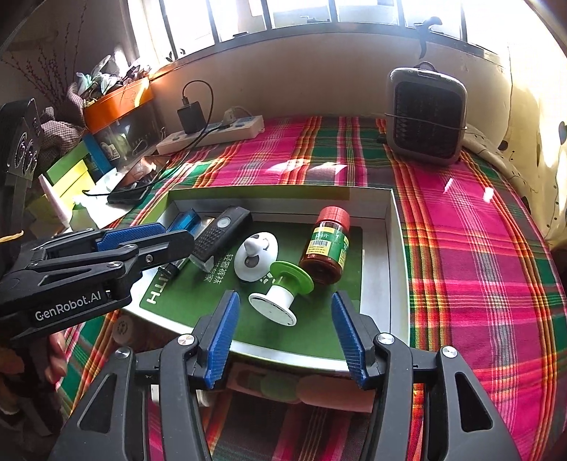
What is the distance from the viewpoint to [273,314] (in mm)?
138

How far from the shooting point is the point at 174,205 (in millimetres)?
254

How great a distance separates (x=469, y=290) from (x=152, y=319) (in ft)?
0.887

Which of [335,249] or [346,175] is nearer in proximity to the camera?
[335,249]

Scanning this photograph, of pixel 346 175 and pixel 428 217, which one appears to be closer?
pixel 428 217

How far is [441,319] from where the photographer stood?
12.5 centimetres

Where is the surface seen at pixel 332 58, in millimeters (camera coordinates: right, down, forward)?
(101, -357, 357)

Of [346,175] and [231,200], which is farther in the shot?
[346,175]

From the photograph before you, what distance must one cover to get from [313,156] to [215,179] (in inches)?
5.74

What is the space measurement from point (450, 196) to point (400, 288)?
172 mm

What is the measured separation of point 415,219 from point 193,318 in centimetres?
22.3

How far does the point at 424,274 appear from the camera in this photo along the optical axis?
0.512 feet

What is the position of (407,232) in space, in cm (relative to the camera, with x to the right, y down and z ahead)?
(11.6, 0.1, 18.9)

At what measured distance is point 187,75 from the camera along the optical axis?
45.6 cm

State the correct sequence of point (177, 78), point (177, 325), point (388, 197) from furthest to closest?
point (177, 78) > point (388, 197) > point (177, 325)

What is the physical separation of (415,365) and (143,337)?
7.32 inches

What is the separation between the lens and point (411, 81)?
20.7 centimetres

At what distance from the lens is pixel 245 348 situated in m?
0.138

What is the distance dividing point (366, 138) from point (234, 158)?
0.223 meters

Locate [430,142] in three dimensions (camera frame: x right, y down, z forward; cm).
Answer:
(19.9, -12.2, 24.3)

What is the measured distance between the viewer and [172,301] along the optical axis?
0.173m

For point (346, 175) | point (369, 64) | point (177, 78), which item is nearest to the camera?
point (346, 175)

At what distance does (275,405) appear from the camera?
0.109 meters
